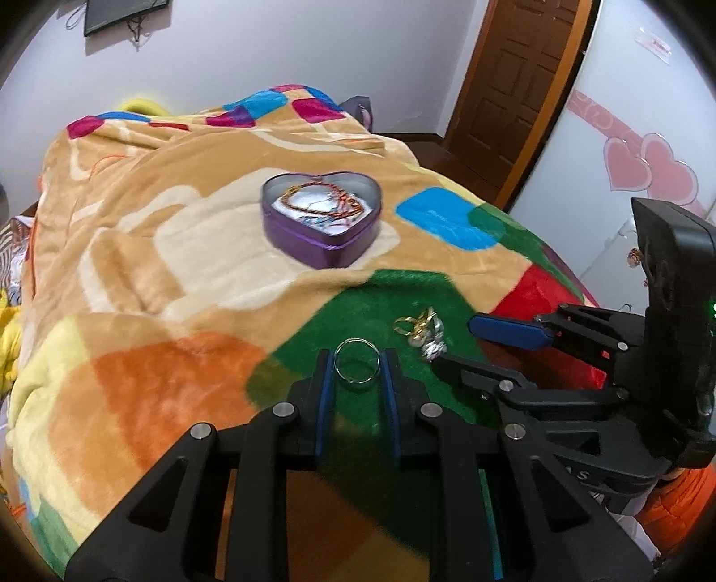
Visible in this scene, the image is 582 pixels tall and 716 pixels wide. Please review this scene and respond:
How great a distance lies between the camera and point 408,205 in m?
0.27

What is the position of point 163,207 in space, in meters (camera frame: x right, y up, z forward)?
(-0.183, 0.076, 0.203)

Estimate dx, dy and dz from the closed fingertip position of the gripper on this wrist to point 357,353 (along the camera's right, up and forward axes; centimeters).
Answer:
(0.0, -0.1, 2.1)

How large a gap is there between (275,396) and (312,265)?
9.9cm

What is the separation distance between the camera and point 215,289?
167 millimetres

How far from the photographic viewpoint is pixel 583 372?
0.520 feet

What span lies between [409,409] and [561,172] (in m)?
1.19

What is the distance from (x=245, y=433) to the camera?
68mm

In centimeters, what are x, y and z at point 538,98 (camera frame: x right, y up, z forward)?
(109.5, 115.9, 110.1)

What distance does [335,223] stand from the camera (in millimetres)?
197

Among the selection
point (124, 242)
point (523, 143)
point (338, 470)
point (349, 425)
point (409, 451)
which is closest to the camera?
point (409, 451)

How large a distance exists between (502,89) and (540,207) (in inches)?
40.33

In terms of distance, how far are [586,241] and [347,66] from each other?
1.46 m

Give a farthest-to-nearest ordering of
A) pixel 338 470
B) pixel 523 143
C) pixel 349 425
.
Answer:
1. pixel 523 143
2. pixel 349 425
3. pixel 338 470

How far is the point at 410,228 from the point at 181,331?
7.85 inches

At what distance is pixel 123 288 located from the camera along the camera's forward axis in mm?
144

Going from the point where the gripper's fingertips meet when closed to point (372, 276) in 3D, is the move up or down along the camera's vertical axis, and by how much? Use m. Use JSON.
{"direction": "up", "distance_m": 0.043}

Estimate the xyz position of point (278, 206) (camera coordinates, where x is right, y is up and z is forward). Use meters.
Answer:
(-0.063, 0.064, 0.203)

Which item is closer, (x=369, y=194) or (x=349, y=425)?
(x=349, y=425)

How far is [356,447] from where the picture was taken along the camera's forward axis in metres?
0.11

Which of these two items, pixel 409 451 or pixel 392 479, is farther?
pixel 392 479

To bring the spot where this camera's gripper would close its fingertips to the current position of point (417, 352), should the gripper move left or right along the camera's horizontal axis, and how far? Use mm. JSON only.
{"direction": "right", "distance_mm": 35}

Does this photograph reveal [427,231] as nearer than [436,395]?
No

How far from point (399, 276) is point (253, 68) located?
1.37 m

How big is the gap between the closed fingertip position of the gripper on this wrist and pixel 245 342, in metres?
0.07

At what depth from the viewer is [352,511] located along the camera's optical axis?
87mm

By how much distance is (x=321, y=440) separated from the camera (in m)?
0.07
